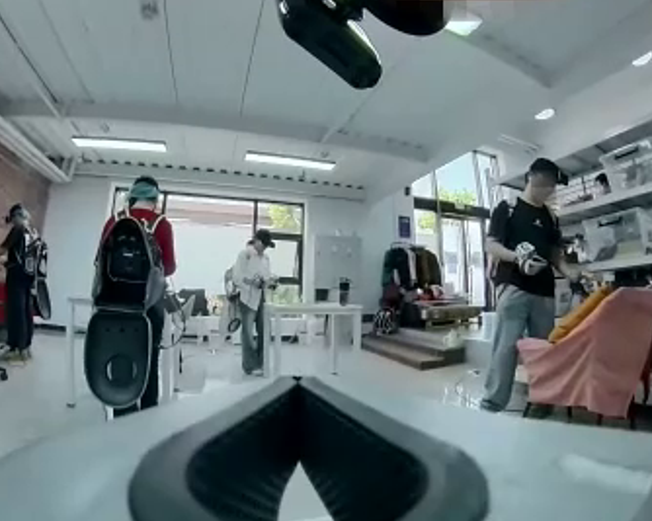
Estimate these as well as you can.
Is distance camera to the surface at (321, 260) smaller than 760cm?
yes
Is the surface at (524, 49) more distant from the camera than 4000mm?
no
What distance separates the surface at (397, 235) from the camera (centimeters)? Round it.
I'd say 585cm.
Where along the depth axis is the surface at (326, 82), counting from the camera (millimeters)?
2576mm from the camera.
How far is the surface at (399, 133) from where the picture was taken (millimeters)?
Roughly 3564mm from the viewpoint.
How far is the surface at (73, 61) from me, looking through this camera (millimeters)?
Maybe 1781mm.
